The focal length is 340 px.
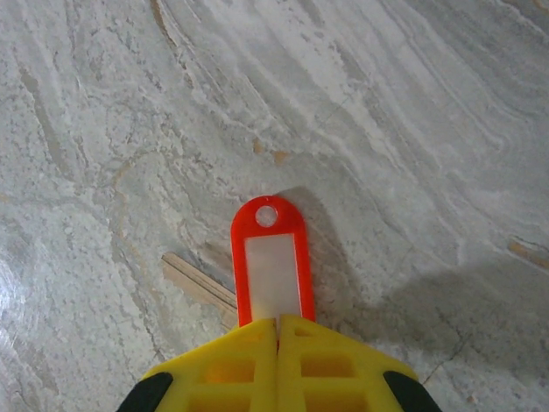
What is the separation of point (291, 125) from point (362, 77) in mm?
24

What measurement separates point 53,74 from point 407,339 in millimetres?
146

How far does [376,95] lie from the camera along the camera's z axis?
0.095 m

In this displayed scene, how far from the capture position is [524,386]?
87 millimetres

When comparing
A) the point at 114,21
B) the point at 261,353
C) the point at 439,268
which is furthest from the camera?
the point at 114,21

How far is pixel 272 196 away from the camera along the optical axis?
10.0 centimetres

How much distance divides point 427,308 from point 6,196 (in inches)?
5.97

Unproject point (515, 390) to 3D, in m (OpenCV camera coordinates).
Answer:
(0.062, 0.048, 0.088)

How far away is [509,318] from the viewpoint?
0.288 feet

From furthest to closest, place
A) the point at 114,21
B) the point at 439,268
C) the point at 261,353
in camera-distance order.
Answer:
the point at 114,21 > the point at 439,268 > the point at 261,353

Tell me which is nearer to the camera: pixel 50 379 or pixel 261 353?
pixel 261 353

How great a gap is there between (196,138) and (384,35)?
0.063 meters

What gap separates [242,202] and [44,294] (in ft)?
0.279

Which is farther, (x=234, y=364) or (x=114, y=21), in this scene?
(x=114, y=21)

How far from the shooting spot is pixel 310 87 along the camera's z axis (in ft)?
0.325

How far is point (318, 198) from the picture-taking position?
99mm

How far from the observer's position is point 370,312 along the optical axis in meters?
0.096

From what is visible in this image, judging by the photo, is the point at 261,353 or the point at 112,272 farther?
the point at 112,272

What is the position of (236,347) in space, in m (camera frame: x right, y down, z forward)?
(-0.008, 0.031, 0.074)

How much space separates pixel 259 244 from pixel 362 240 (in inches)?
1.15

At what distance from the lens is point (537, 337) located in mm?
86

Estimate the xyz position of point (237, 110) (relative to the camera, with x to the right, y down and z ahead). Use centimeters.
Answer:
(-1.1, -2.9, 10.5)

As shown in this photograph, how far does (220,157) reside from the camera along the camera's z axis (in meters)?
0.107
